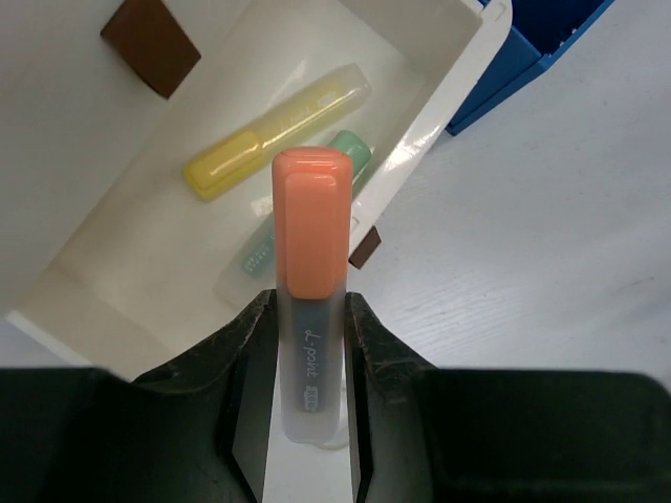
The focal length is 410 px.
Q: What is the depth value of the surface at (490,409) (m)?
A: 0.032 metres
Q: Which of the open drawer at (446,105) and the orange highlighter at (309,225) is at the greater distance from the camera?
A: the open drawer
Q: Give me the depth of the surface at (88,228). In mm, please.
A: 233 millimetres
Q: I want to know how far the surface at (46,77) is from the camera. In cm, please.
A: 10.8 centimetres
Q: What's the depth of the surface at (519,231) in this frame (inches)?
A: 13.8 inches
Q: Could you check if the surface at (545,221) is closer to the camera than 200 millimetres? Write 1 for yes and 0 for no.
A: 0
